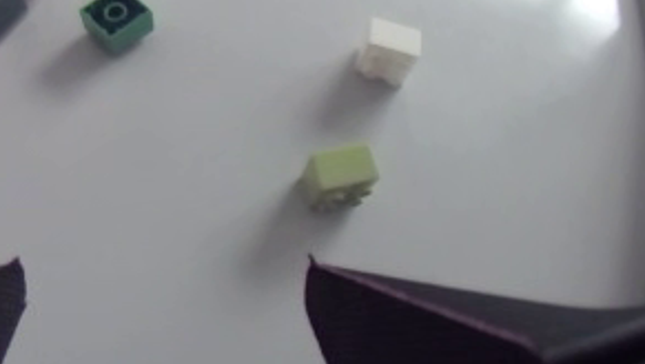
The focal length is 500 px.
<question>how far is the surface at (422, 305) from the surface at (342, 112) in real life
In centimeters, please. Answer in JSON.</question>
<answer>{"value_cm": 22.8}</answer>
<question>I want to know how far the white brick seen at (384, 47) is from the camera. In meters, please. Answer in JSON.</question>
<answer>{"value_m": 0.279}</answer>
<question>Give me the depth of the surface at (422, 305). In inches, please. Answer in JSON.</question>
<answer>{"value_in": 2.9}</answer>
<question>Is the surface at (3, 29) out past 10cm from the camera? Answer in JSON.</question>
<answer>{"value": true}</answer>
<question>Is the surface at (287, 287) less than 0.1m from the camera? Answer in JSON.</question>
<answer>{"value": false}</answer>
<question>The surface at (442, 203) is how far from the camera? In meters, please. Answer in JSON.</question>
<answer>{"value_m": 0.289}</answer>
